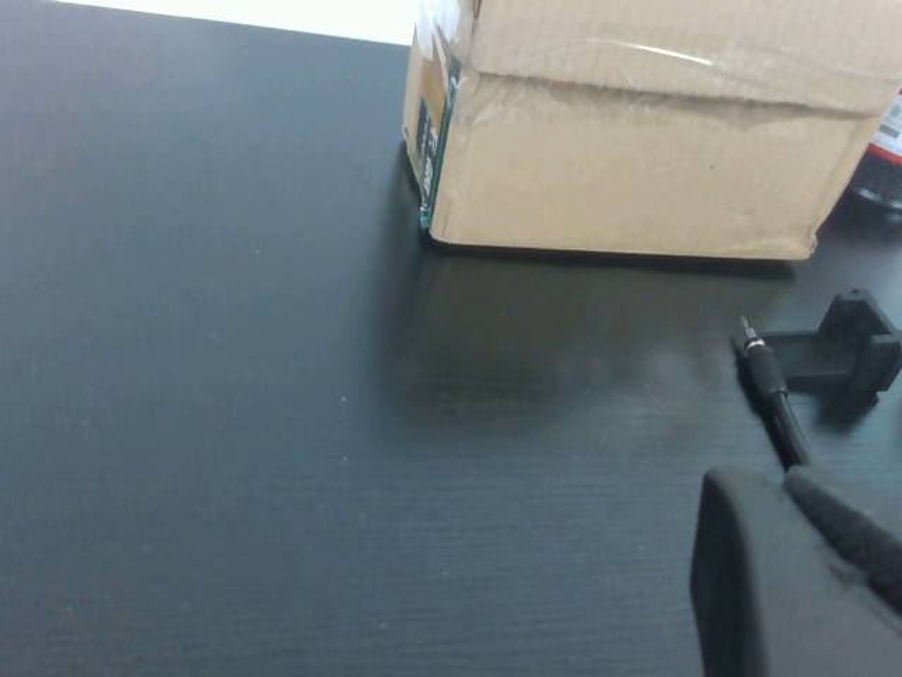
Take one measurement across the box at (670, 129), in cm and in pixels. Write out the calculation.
Physical size: about 22.3 cm
Edges: (405, 129), (873, 129)
Apparent size = 873 - 405 = 468 px
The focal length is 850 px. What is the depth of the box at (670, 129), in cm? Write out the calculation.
Depth = focal length * physical size / apparent size = 850 * 22.3 / 468 = 40.5 cm
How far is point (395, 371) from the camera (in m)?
0.33
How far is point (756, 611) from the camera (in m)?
0.07
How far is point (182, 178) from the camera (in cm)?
41.0
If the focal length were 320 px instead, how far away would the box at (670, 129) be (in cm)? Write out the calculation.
Depth = focal length * physical size / apparent size = 320 * 22.3 / 468 = 15.2 cm
